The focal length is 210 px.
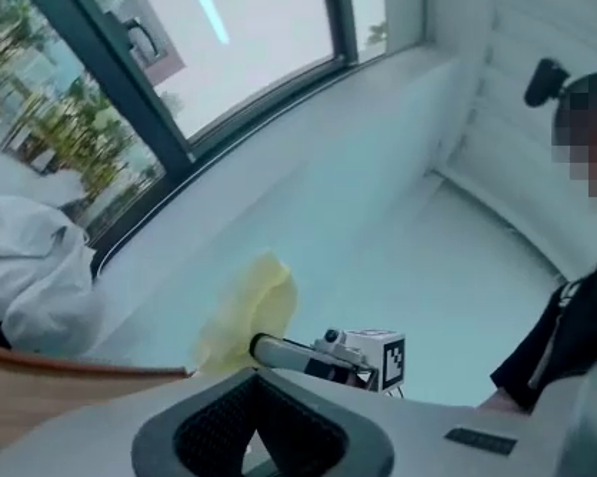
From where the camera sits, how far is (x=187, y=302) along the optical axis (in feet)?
1.874

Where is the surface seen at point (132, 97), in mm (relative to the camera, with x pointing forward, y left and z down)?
(399, 391, -374)

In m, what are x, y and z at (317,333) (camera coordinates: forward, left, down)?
(1.282, -0.136, 0.586)

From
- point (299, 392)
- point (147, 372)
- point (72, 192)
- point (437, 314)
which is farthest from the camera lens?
point (437, 314)

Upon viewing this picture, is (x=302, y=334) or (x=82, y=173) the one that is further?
(x=302, y=334)

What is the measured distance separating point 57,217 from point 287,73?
33.69 inches

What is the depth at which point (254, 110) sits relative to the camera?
669mm

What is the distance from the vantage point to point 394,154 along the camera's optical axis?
41.47 inches

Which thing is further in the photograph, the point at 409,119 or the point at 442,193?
the point at 442,193

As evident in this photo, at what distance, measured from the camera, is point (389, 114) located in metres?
0.771

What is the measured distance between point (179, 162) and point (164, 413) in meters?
0.689

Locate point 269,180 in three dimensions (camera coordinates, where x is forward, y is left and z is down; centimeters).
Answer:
(56.1, 7.3, -15.3)

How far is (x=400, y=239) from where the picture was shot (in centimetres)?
155.1

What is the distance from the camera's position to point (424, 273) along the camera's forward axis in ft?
4.633

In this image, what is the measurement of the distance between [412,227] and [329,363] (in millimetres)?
1629

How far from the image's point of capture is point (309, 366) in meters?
0.179

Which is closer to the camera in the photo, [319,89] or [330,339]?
[330,339]

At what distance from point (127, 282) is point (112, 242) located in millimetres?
172

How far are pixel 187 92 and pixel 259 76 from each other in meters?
0.256

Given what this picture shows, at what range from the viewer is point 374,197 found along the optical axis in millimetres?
1211

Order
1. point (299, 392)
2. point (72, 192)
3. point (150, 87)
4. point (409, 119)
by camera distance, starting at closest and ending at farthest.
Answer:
1. point (299, 392)
2. point (150, 87)
3. point (72, 192)
4. point (409, 119)

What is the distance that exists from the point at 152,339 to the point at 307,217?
675mm

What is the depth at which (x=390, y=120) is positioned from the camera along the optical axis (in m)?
0.807
